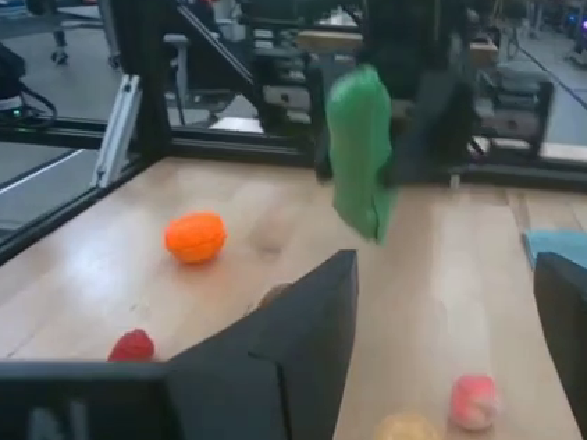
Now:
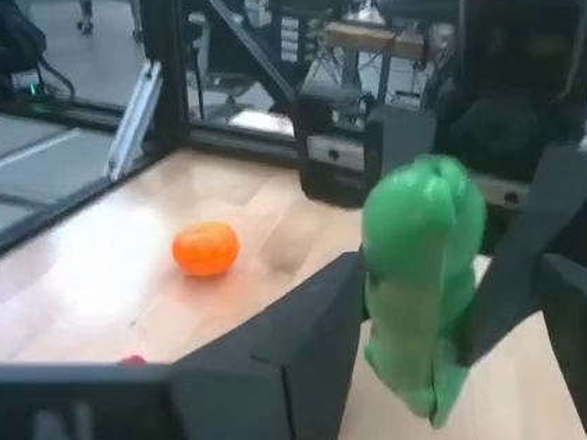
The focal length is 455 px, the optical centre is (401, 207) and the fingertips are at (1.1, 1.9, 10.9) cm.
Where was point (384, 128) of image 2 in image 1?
[323, 75]
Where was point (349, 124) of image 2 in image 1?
[295, 78]
